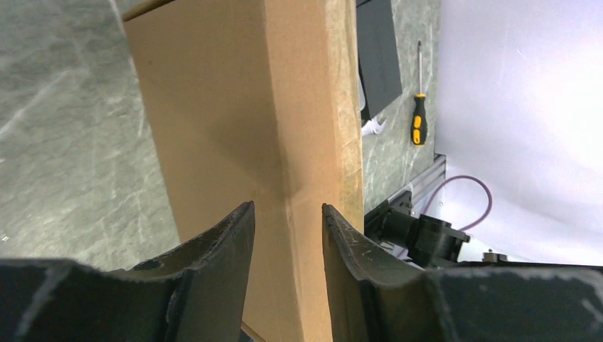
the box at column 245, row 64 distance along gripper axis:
2.3 inches
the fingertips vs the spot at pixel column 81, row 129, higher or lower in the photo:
Lower
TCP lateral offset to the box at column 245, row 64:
Left: 0.9 inches
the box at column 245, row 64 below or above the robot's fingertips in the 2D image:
Above
